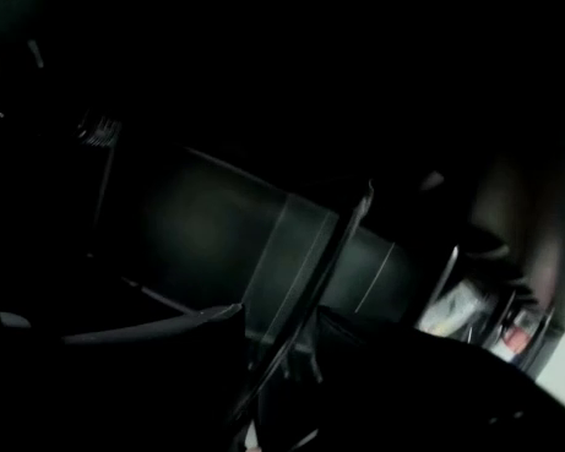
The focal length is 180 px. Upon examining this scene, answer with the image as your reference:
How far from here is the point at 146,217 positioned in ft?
0.90

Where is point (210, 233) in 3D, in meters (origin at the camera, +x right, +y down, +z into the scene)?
(-0.117, 0.013, 0.288)

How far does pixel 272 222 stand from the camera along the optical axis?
29.5 centimetres

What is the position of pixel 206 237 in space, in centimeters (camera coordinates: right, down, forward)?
(-12.4, 1.9, 28.9)

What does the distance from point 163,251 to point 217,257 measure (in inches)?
3.85

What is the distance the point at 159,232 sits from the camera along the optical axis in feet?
0.92

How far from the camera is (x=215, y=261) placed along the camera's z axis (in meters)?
0.30

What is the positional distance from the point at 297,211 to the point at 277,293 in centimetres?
14.7

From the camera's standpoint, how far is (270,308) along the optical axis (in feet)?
1.05

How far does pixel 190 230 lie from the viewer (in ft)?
0.93

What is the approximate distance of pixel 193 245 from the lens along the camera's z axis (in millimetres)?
289

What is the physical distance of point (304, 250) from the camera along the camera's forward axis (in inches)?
11.86

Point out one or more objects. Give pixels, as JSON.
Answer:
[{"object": "shelf", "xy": [310, 271]}]

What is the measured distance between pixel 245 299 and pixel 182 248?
142 mm
